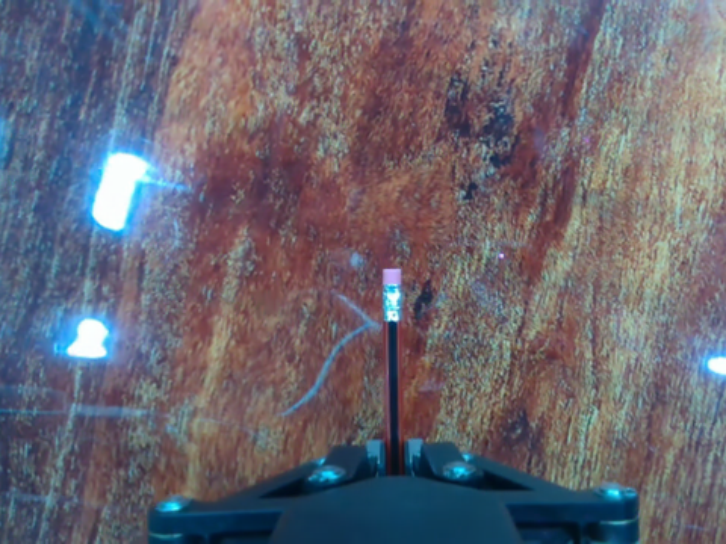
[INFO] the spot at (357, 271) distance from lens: 317 millimeters
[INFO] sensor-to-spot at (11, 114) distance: 338 millimeters
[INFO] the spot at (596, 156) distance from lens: 302 millimeters
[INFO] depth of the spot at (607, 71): 300 millimeters
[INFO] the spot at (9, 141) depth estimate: 338 millimeters
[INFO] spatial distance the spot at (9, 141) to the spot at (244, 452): 185 millimeters
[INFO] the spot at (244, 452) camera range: 324 millimeters
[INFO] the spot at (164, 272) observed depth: 328 millimeters
